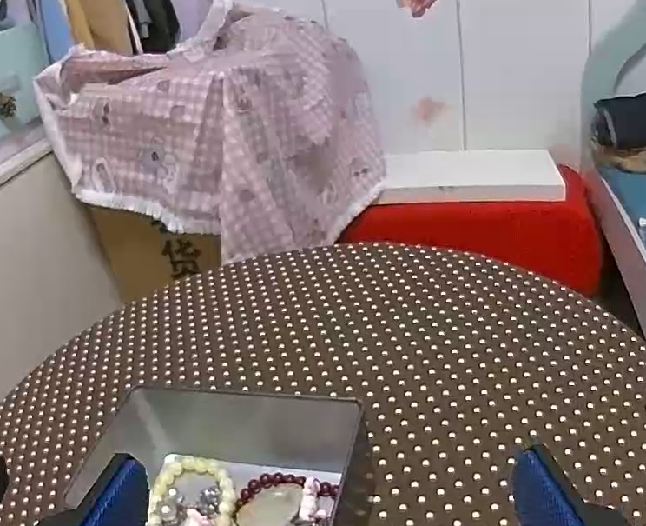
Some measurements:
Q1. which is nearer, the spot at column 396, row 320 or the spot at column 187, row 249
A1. the spot at column 396, row 320

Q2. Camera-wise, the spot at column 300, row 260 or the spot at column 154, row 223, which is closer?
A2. the spot at column 300, row 260

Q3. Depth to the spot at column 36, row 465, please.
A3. approx. 35.0 centimetres

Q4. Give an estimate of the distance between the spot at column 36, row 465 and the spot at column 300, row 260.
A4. approx. 31.9 centimetres

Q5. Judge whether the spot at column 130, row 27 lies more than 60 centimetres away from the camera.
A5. yes

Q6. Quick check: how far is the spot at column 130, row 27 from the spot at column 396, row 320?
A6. approx. 128.3 centimetres

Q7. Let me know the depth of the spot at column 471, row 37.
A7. approx. 149.4 centimetres

